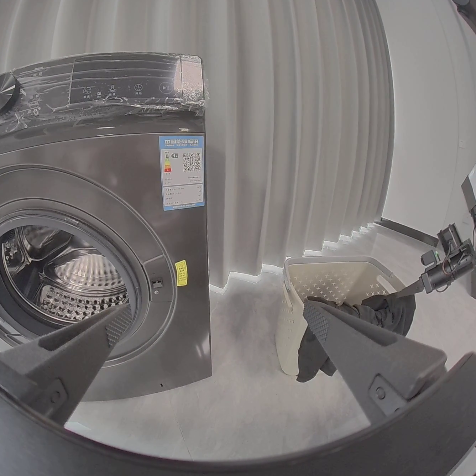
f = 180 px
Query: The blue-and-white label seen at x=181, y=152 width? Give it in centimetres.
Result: about 6.2 cm
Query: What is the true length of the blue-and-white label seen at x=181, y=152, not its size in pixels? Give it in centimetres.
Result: about 10.9 cm
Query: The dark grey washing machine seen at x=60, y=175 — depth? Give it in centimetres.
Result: about 20.5 cm
